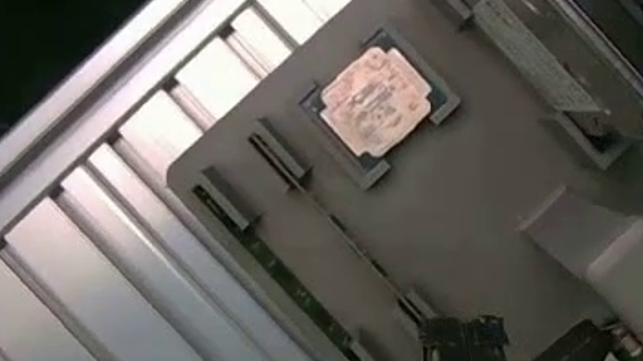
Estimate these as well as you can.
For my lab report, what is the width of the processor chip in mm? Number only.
49
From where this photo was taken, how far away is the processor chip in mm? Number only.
350
